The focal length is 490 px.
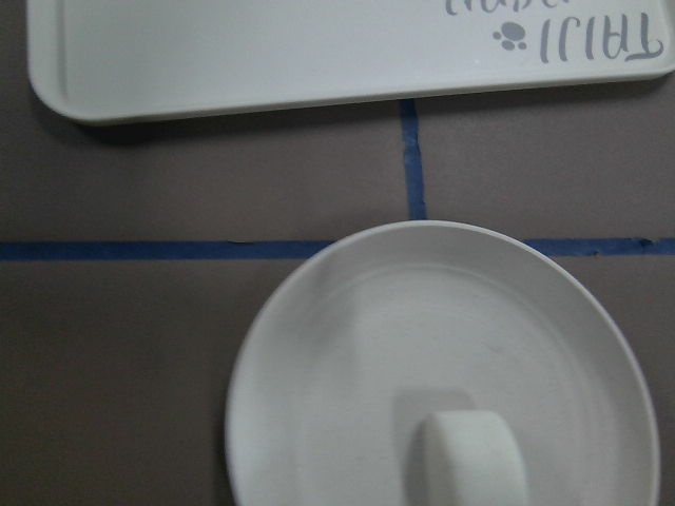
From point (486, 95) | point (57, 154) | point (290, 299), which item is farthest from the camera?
point (486, 95)

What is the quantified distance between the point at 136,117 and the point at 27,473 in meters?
0.197

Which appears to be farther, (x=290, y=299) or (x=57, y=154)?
(x=57, y=154)

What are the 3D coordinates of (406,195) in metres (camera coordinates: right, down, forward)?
(0.040, -0.035, 0.286)

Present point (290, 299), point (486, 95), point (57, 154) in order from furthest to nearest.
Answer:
point (486, 95) > point (57, 154) > point (290, 299)

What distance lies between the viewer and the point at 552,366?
0.265 meters

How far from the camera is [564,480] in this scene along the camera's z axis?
25.3cm

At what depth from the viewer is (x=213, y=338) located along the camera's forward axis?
26.5 centimetres

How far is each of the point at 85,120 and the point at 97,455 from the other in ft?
0.595

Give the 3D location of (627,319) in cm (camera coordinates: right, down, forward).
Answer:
(16.4, 3.7, 27.9)

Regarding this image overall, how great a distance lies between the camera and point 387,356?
0.859 feet

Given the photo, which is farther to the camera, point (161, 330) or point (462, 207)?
point (462, 207)

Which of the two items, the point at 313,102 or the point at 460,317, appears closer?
the point at 460,317

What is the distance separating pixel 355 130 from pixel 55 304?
0.635ft

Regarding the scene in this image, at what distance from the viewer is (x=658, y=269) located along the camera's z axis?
0.286 meters

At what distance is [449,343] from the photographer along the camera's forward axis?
0.870ft

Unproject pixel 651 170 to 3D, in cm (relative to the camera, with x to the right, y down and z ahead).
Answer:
(19.1, -5.2, 29.8)

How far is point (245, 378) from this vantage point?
0.794ft

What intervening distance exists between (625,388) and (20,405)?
316 mm

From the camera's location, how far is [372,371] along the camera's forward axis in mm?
260

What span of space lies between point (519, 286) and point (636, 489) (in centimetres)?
11.7

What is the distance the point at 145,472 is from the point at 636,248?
300 millimetres

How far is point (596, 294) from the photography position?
0.280 metres
